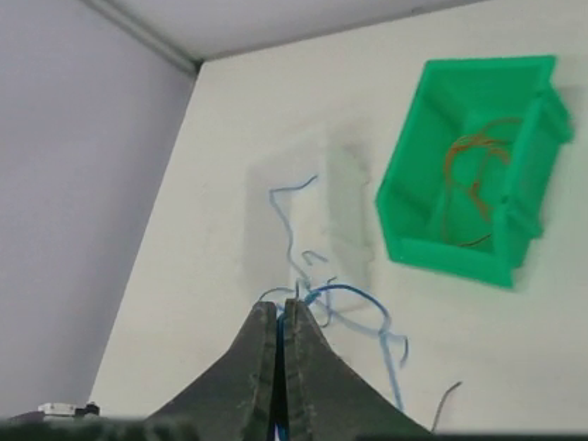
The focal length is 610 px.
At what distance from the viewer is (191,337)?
2.426ft

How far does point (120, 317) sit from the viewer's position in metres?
0.847

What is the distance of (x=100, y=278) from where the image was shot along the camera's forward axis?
2.916 feet

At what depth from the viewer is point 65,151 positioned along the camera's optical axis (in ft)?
2.780

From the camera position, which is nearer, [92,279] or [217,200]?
[217,200]

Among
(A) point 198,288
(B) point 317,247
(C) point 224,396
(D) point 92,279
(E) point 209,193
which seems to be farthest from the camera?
(D) point 92,279

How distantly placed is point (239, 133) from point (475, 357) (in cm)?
45.8

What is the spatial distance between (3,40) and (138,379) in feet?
1.538

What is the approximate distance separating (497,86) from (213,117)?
45.4 cm

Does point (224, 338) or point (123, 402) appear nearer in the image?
point (224, 338)

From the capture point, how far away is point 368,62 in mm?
718

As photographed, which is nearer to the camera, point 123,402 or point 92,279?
point 123,402

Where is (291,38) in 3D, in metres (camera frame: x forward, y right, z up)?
(0.839, -0.004, 0.248)

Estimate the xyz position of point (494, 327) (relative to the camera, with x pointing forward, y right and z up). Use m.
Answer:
(0.507, 0.167, -0.090)

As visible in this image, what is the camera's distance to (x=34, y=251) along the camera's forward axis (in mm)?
817

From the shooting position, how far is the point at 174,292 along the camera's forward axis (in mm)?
792

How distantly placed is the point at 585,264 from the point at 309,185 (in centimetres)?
31.3

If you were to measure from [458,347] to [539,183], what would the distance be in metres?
0.153

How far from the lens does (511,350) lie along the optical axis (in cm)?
49.1

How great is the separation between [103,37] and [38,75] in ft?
0.385

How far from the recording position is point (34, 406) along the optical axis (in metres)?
0.820

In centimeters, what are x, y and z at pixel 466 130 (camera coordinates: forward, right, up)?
(59.2, 16.6, 8.7)

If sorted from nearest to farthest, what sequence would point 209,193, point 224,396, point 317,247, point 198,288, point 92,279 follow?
point 224,396
point 317,247
point 198,288
point 209,193
point 92,279
